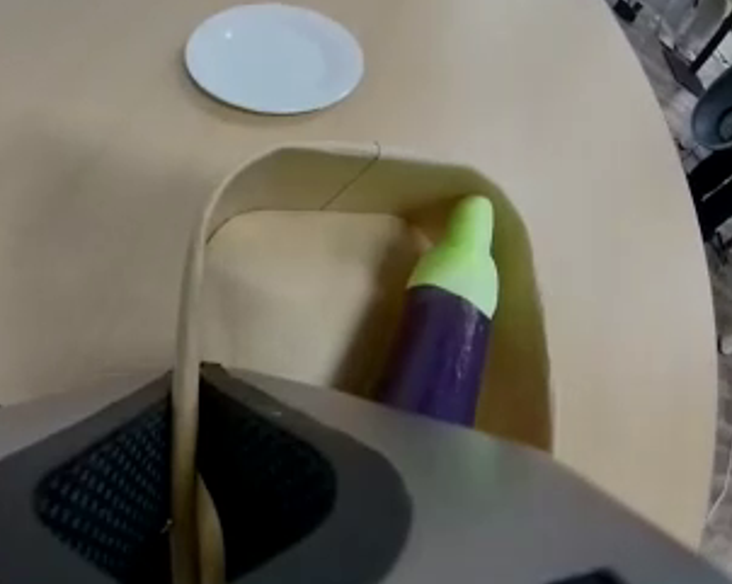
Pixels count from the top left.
Can you tell how far the thin-walled tan container at (265, 275) is from the camera in mm? Digits only.

171

Can you tell how far the surface at (330, 357) is from the camera in mm? Digits only.

177

Can you tell how far the surface at (25, 42) is from the camera in mm? Digits only.

191

Can you tell how far the surface at (66, 95) is from the camera in mm? Digits only.

194

Can you tell how far the surface at (435, 115) is from the camera in mm? Digits only.

288

Can you tell how far the surface at (35, 352) is from the camera in mm? Digits only.

151

Is the separation between the surface at (270, 98) and the camera under 300 mm?

yes

Camera-to-surface at (71, 333) range in mm? Digits only.

161

